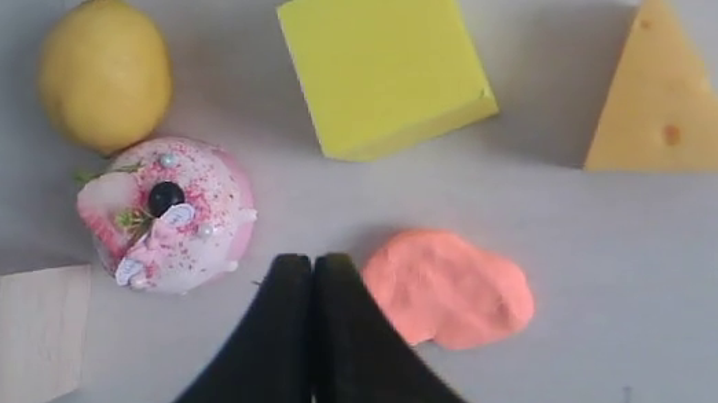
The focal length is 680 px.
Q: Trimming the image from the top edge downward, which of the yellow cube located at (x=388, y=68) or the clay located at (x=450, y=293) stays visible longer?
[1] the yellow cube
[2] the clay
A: 2
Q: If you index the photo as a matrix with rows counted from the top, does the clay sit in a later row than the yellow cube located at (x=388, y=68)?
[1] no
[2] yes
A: 2
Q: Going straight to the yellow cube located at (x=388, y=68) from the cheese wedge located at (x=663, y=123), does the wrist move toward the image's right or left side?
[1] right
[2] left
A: 2
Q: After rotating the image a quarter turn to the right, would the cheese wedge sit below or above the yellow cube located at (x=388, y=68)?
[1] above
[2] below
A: 2
